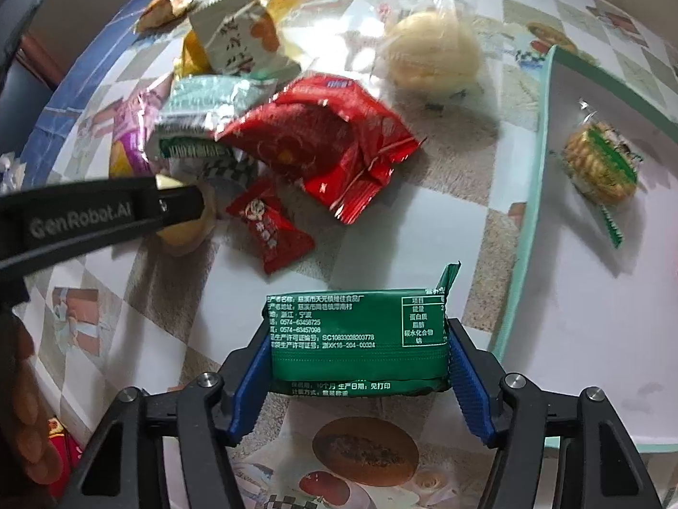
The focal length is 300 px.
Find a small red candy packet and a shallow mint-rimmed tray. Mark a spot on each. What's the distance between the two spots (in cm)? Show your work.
Small red candy packet: pixel (282, 242), depth ≈ 13.9 cm
Shallow mint-rimmed tray: pixel (606, 318), depth ≈ 11.7 cm
Difference in the image plane ≈ 18.0 cm
Depth difference = 13.9 - 11.7 = 2.2 cm
Total distance = √(difference in the image plane² + depth difference²) = √(18.0² + 2.2²) = 18.1 cm
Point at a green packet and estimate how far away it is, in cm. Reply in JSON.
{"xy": [343, 344], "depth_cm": 9.9}
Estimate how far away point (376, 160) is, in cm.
12.9
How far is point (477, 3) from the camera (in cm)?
18.7
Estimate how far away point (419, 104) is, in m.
0.160
